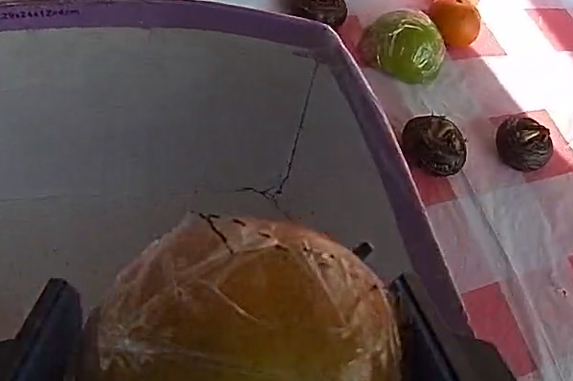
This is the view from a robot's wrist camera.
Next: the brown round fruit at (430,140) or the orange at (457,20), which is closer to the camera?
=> the brown round fruit
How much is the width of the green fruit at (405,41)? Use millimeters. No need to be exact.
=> approximately 55 mm
